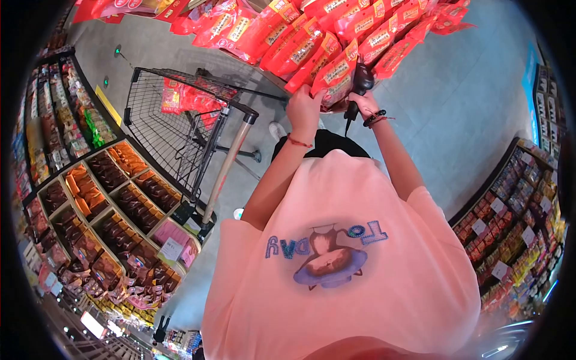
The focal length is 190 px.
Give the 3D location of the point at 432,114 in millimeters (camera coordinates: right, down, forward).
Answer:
(1149, -536, 1129)

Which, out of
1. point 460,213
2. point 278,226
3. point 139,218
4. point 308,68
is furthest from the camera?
point 460,213

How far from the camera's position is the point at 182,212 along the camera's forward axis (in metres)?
1.448

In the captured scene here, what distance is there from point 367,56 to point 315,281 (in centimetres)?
47.5

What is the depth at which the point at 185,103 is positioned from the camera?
2.775 feet

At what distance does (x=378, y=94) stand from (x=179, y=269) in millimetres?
1949

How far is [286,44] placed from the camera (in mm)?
323

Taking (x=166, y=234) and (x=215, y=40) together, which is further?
(x=166, y=234)

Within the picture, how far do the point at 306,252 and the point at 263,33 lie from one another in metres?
0.434

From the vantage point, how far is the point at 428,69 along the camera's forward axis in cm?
93.3

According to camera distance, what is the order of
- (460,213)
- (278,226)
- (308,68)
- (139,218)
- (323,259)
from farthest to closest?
(460,213) > (139,218) > (308,68) > (278,226) > (323,259)

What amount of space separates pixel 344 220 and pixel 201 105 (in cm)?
91.9

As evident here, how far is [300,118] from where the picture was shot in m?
0.354

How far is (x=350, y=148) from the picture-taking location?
60.3 centimetres

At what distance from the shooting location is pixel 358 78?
391 millimetres

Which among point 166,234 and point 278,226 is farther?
point 166,234

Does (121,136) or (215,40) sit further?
(121,136)

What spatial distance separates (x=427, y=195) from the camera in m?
0.230

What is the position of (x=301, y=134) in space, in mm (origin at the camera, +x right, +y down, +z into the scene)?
(17, -90, 363)

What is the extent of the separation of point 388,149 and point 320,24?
31.5 centimetres

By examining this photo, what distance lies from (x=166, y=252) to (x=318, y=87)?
4.691 ft

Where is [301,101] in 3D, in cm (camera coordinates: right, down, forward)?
(1.8, -15.3, 34.0)

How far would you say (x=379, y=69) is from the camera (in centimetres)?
34.0
